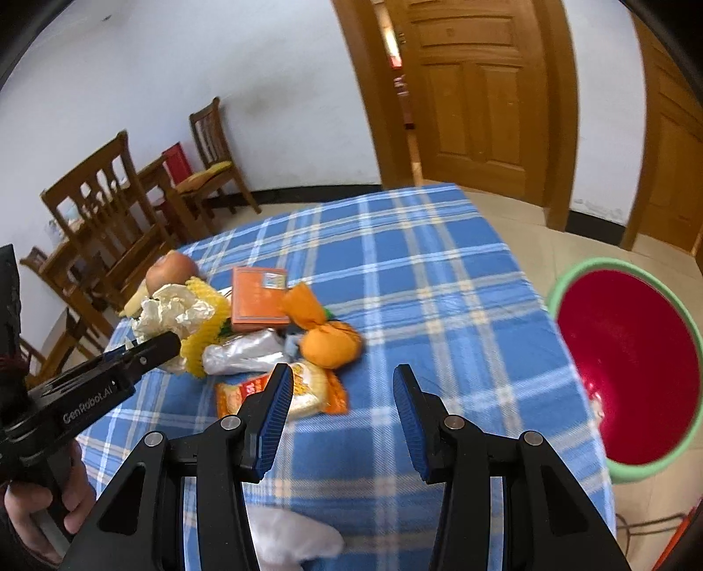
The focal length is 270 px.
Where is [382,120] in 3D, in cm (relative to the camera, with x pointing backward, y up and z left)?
(-106.0, 84.4, -17.4)

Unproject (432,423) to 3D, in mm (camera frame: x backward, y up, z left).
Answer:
(-77, -39, -27)

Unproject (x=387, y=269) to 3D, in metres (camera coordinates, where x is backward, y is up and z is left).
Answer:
(-0.261, 0.030, -0.041)

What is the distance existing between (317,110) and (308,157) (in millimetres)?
324

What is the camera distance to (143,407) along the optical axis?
21.2 cm

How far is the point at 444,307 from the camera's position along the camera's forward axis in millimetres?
213

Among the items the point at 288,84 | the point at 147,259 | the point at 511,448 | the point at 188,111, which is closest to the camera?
the point at 511,448

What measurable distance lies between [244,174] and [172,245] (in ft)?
3.272

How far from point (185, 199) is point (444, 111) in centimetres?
156.9

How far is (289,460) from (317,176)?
1617mm

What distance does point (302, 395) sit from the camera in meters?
0.168

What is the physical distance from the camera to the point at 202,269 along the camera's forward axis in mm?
359

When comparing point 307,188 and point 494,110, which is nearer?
point 494,110

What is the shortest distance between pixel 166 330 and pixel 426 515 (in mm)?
203

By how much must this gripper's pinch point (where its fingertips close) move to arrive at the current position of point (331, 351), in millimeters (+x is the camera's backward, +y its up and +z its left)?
(-37, 5, 10)

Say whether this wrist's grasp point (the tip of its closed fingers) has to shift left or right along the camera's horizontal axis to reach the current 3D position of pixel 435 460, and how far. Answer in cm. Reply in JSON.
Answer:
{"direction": "right", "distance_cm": 2.4}

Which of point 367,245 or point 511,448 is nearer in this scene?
point 511,448

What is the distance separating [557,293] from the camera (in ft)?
0.672

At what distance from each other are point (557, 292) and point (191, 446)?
0.965ft

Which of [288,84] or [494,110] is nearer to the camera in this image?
[494,110]

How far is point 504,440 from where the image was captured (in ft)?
0.224

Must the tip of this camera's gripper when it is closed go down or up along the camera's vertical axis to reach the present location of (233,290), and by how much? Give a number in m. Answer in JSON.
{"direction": "up", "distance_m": 0.044}

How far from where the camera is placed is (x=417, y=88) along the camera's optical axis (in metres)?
1.121

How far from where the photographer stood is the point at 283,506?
0.135 metres

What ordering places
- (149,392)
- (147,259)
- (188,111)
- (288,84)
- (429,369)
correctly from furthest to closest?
(188,111), (288,84), (147,259), (149,392), (429,369)

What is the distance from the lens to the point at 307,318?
0.180 m

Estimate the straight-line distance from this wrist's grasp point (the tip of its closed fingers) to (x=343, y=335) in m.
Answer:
0.053
